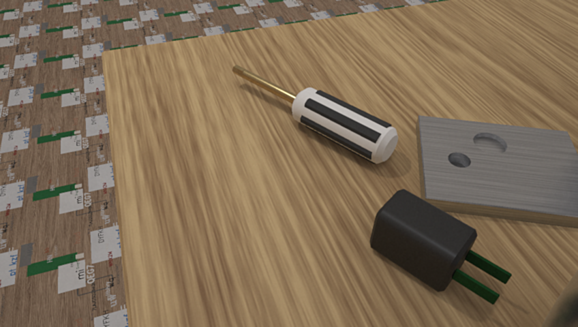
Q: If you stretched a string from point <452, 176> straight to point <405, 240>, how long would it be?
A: 66 mm
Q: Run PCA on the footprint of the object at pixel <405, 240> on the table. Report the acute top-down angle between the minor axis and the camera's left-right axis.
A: 50 degrees
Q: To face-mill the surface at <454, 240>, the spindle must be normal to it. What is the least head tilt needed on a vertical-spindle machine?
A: 0 degrees
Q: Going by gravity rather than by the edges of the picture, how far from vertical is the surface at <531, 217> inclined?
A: 0 degrees
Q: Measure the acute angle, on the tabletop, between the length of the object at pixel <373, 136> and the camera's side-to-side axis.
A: 40 degrees
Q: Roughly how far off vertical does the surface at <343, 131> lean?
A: 23 degrees
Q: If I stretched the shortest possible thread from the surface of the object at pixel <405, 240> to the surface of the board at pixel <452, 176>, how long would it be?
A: 17 mm
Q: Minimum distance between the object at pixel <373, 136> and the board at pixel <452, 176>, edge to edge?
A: 14 mm
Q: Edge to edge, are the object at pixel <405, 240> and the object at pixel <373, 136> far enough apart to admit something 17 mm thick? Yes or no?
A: yes
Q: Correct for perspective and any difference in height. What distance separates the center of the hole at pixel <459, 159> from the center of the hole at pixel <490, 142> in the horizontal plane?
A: 26 mm
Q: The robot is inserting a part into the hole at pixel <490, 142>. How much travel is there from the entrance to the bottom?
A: 3 mm
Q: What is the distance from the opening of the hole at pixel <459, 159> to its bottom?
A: 7 mm
